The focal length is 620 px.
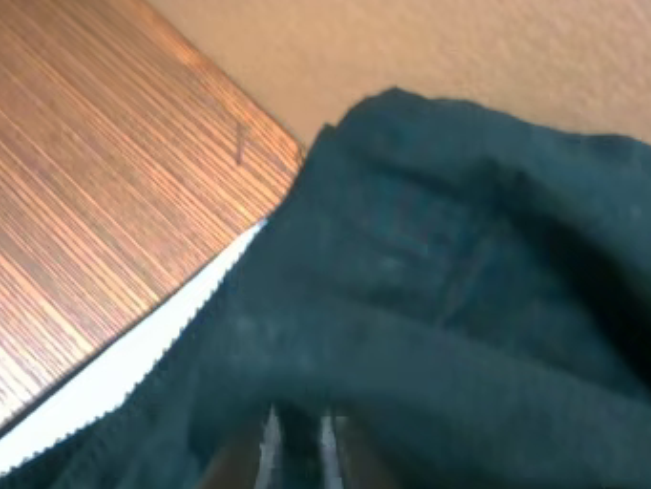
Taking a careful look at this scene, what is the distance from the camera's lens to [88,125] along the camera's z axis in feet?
0.877

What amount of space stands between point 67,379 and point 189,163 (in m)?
0.109

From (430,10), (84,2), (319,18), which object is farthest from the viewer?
(84,2)

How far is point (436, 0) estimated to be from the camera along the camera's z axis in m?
0.194

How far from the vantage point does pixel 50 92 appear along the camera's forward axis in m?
0.268

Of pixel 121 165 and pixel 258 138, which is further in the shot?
pixel 258 138

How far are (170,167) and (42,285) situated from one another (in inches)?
3.01

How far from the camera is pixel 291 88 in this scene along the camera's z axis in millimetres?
262

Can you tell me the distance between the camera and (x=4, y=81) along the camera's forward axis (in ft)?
0.861

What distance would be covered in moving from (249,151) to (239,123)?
0.65 inches

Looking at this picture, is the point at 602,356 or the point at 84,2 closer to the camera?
the point at 602,356

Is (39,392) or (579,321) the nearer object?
(579,321)

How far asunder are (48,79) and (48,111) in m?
0.019

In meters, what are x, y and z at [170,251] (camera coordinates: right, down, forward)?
(-0.062, 0.002, 0.245)

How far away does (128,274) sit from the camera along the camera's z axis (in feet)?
0.768

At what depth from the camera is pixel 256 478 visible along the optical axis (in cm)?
7.0

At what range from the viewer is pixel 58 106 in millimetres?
266

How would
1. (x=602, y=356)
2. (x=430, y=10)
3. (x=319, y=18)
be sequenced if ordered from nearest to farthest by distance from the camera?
(x=602, y=356) < (x=430, y=10) < (x=319, y=18)

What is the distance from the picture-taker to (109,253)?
23.8 centimetres

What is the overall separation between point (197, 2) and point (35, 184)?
0.109m

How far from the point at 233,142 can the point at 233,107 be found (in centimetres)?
1.9

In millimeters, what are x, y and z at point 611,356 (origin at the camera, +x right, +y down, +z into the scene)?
(75, 29, 167)

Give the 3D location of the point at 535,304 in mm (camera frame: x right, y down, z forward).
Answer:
(57, 16, 172)
